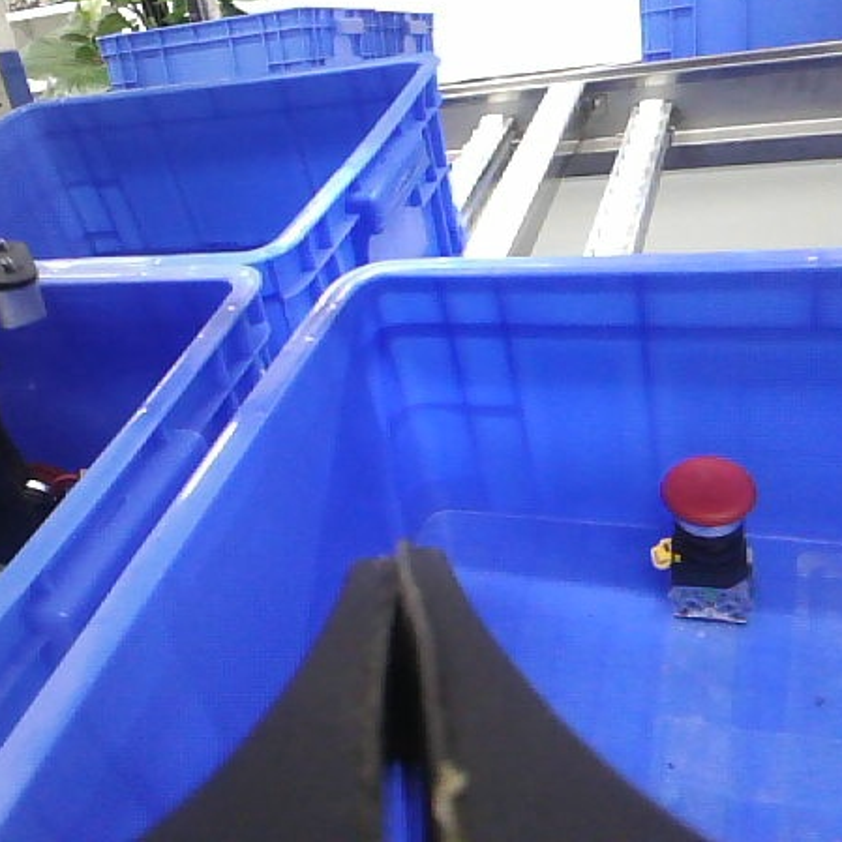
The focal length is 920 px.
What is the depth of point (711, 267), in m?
0.371
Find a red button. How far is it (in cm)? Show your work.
Position in the image: (709, 490)
Edge pixels: (661, 491), (754, 491)
Apparent span = 754 − 661 = 93 px
Actual span ≈ 3.7 cm
Distance = focal length × actual span ÷ apparent span = 920 × 3.7 ÷ 93 = 36.6 cm
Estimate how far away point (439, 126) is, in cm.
67.6
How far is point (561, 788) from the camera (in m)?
0.067
